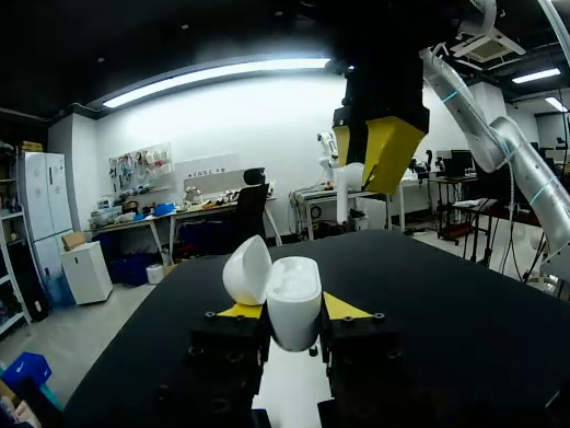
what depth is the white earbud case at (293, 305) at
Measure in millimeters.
~85 millimeters

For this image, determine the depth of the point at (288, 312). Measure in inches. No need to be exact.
~3 inches

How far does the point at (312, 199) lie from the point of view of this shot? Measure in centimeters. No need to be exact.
~229 centimeters

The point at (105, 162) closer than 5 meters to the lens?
yes

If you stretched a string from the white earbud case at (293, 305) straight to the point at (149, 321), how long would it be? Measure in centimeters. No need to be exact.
~40 centimeters

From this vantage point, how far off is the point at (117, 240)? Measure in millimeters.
~2806 millimeters

